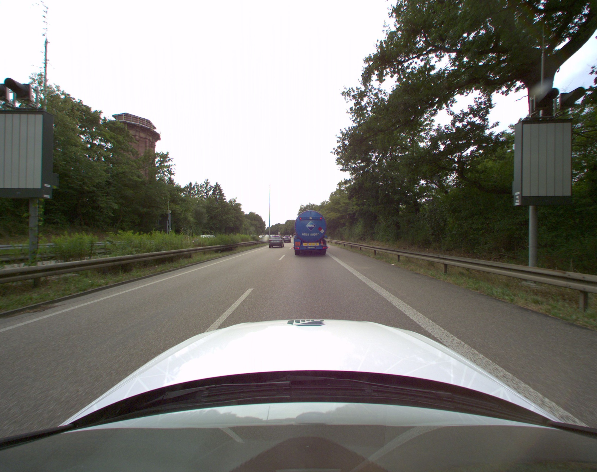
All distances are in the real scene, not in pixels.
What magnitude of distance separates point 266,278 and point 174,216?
142 ft

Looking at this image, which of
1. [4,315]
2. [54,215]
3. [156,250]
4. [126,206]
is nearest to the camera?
[4,315]

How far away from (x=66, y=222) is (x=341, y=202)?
3654 cm

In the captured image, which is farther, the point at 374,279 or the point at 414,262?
the point at 414,262

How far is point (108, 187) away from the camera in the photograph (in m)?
26.9

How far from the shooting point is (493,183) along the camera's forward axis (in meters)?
10.2

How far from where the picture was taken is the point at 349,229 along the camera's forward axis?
41.9 metres

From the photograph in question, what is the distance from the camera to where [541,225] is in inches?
353

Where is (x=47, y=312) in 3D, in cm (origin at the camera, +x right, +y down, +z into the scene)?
(-536, 161, 470)

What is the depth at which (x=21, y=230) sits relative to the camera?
20135 millimetres

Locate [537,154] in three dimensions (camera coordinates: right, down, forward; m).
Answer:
(6.62, -2.24, 6.29)

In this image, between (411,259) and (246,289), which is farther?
(411,259)

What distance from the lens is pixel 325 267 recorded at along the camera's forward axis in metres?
10.7

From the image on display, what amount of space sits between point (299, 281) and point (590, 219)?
9.84 meters

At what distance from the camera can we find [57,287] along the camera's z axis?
20.3 feet

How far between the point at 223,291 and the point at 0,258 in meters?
5.31

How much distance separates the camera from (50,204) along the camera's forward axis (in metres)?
23.0

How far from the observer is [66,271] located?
6301 mm

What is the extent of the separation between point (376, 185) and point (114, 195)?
3259 cm

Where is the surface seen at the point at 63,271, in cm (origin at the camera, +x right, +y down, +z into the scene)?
(-667, 102, 622)

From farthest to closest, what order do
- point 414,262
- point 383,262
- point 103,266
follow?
point 383,262
point 414,262
point 103,266

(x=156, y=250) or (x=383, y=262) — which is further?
(x=383, y=262)

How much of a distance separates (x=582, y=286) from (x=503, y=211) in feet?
22.6
